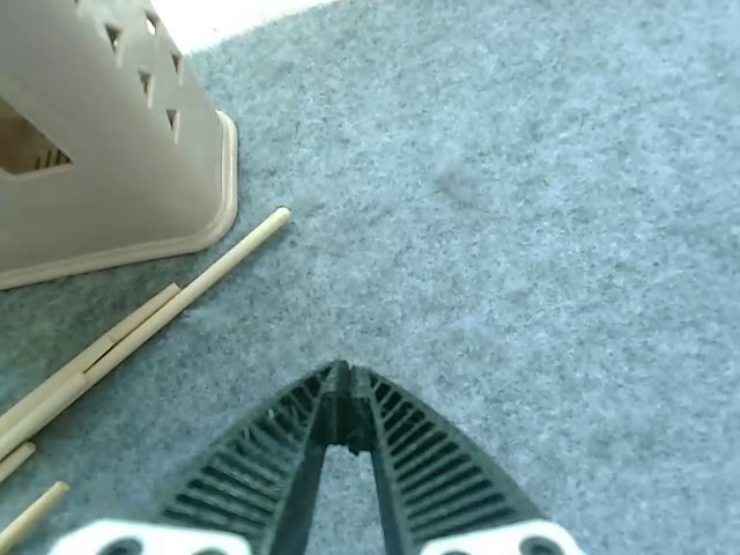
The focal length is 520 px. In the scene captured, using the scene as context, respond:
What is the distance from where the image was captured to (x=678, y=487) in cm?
14.7

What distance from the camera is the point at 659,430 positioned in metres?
0.15

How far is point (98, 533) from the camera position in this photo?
68 mm

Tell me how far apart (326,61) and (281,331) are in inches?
5.25

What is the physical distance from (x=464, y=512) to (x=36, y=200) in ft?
0.55

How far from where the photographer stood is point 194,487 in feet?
0.27

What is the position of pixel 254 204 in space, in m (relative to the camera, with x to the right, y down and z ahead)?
(-0.053, -0.030, 0.214)

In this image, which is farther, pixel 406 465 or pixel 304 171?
pixel 304 171

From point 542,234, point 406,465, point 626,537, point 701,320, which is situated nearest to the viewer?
point 406,465

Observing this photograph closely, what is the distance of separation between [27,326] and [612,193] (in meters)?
0.23

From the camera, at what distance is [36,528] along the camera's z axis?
0.17 meters

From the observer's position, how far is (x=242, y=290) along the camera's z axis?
197 mm

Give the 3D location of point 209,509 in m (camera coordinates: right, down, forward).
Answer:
(-0.026, 0.035, 0.078)

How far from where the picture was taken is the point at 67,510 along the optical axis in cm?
17.0

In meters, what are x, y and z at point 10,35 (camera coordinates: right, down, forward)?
(-0.086, -0.056, 0.119)

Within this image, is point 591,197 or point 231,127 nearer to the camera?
point 591,197

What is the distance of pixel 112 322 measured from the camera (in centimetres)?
20.0

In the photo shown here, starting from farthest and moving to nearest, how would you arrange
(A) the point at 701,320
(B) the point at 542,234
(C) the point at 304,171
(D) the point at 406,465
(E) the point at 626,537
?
(C) the point at 304,171 > (B) the point at 542,234 > (A) the point at 701,320 > (E) the point at 626,537 > (D) the point at 406,465

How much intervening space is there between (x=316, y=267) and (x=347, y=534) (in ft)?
0.30

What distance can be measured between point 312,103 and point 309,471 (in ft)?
0.59

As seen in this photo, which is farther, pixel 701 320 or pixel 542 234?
pixel 542 234

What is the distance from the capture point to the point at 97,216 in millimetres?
184
